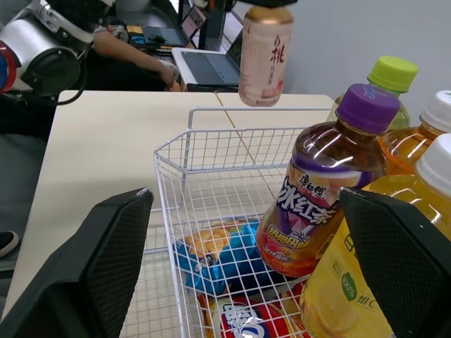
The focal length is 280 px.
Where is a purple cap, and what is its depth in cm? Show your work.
Pixel: (367, 107)
Opposite edges: (344, 96), (391, 120)
Apparent size = sqrt((391 - 344)^2 + (120 - 96)^2) = 53 px
True size: about 2.9 cm
Depth = focal length * true size / apparent size = 280 * 2.9 / 53 = 15.3 cm
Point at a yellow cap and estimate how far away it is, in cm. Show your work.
Pixel: (393, 73)
Opposite edges: (375, 64), (411, 82)
Apparent size = sqrt((411 - 375)^2 + (82 - 64)^2) = 40 px
True size: about 3.6 cm
Depth = focal length * true size / apparent size = 280 * 3.6 / 40 = 25.2 cm
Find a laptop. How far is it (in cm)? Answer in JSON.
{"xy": [213, 70], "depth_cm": 126.5}
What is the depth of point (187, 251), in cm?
31.1
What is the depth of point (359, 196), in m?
0.091
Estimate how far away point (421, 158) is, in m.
0.127
